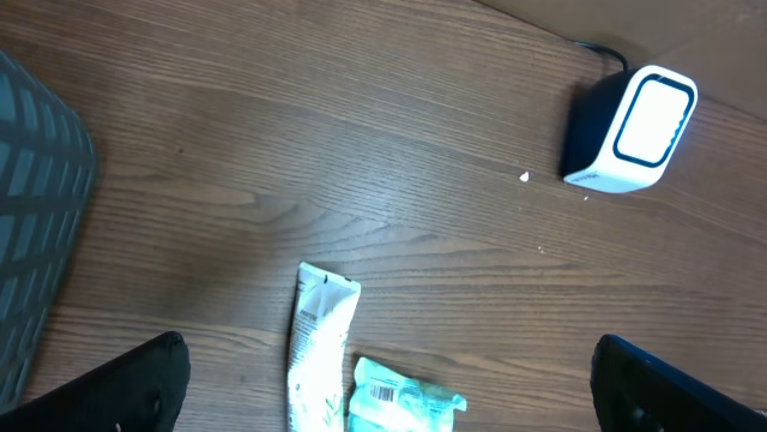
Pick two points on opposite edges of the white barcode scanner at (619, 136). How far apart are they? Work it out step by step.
Real size ≈ 13.4 cm
Opposite edges: (596, 189), (652, 66)
Apparent size = sqrt((652 - 596)^2 + (189 - 66)^2) = 135 px
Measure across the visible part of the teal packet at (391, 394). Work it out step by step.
Real size ≈ 10.2 cm
Opposite edges: (354, 394), (458, 394)
Apparent size = 458 - 354 = 104 px
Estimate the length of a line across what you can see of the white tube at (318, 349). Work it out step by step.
Real size ≈ 4.6 cm
Opposite edges: (291, 346), (343, 352)
Apparent size = sqrt((343 - 291)^2 + (352 - 346)^2) = 52 px
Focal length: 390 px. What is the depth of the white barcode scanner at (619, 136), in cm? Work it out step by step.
Depth = focal length * real size / apparent size = 390 * 13.4 / 135 = 38.7 cm
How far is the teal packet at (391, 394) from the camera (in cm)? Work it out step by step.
Depth = focal length * real size / apparent size = 390 * 10.2 / 104 = 38.2 cm
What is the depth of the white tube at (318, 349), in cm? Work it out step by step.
Depth = focal length * real size / apparent size = 390 * 4.6 / 52 = 34.5 cm
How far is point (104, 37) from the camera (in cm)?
32.3
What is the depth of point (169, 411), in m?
0.09
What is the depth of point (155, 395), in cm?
8.0
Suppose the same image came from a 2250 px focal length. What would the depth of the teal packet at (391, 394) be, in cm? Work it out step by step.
Depth = focal length * real size / apparent size = 2250 * 10.2 / 104 = 220.7 cm
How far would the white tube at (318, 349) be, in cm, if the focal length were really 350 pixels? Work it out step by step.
Depth = focal length * real size / apparent size = 350 * 4.6 / 52 = 31.0 cm
